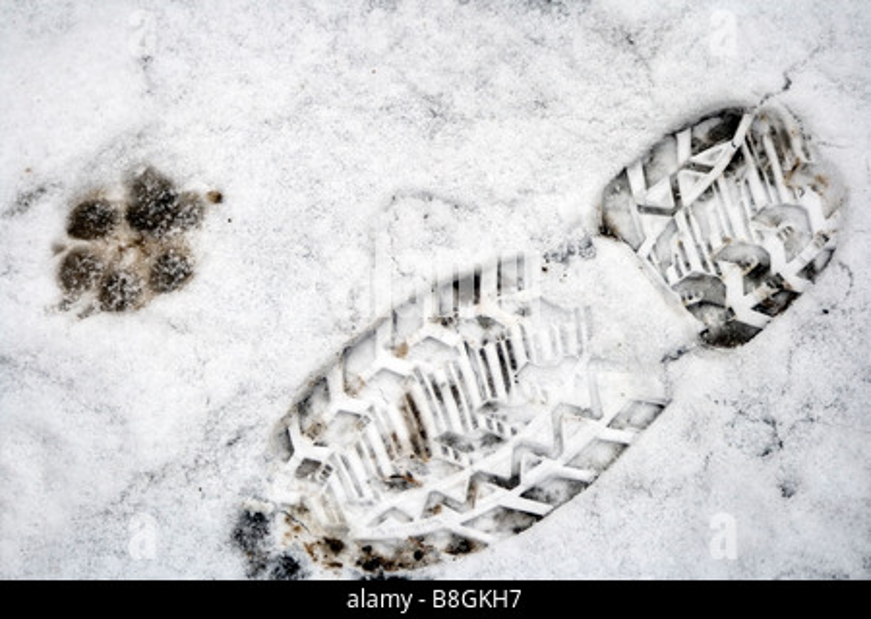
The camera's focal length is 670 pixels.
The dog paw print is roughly 53 millimeters across.
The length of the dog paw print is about 82 millimeters.
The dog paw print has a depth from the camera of 286 millimeters.
